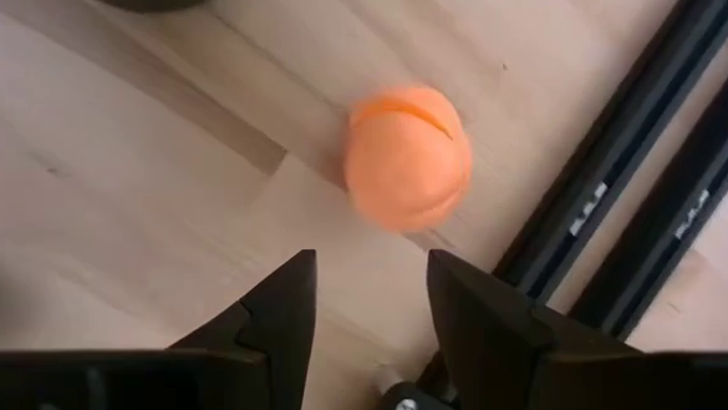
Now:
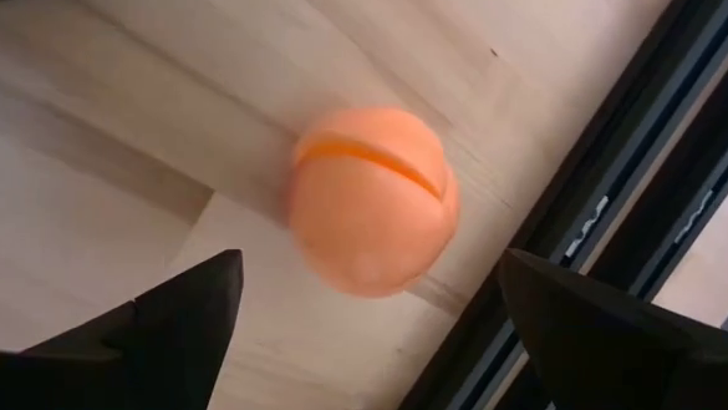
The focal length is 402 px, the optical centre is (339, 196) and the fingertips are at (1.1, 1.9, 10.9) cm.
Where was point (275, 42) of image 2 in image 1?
[336, 46]
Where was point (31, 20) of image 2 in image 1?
[188, 26]
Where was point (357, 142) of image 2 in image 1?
[399, 101]
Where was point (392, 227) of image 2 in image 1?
[422, 161]
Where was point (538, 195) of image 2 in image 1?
[544, 185]
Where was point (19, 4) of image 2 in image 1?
[182, 16]
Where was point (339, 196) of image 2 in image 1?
[384, 137]
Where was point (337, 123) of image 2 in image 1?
[383, 91]
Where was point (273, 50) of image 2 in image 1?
[334, 51]
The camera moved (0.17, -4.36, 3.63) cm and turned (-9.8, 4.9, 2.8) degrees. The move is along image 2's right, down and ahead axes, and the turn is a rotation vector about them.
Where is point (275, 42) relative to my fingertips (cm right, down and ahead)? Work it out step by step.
Same point in image 1: (336, 46)
Lens distortion: small
Without the rotation = (336, 46) rotated by (9.8, -4.9, -2.8) degrees = (290, -38)
Disparity in y = -38 − 42 = -80 px
Pixels from centre = -38 − 196 = -234 px
Depth = (focal length × move down − pixels from centre × move ahead) / disparity = (402 × (-4.36) − (-234) × 3.63) / (-80) = (-1752.72 − (-849.42)) / (-80) = -903.3 / (-80) = 11.3 cm
Right of the camera = (x − centre x) × depth / focal length = (275 − 339) × 11.3 / 402 = -1.8 cm
Down from the camera = (y − centre y) × depth / focal length = (42 − 196) × 11.3 / 402 = -4.3 cm
From the fingertips = (right, down, depth) − fingertips = (-1.8, -4.3, 11.3) − (1.1, 1.9, 10.9) = (-2.9, -6.2, 0.4) cm
Between the fingers? no
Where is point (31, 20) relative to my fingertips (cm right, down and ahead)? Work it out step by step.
Same point in image 1: (188, 26)
Lens distortion: small
Without the rotation = (188, 26) rotated by (9.8, -4.9, -2.8) degrees = (119, -62)
Disparity in x = 119 − 31 = 88 px
Pixels from centre = 119 − 339 = -220 px
Depth = (focal length × move right − pixels from centre × move ahead) / disparity = (402 × 0.17 − (-220) × 3.63) / 88 = (68.34 − (-798.6)) / 88 = 866.94 / 88 = 9.9 cm
Right of the camera ≈ -7.7 cm
Down from the camera ≈ -4.4 cm
From the fingertips = (right, down, depth) − fingertips = (-7.7, -4.4, 9.9) − (1.1, 1.9, 10.9) = (-8.8, -6.3, -1.0) cm
Between the fingers? no
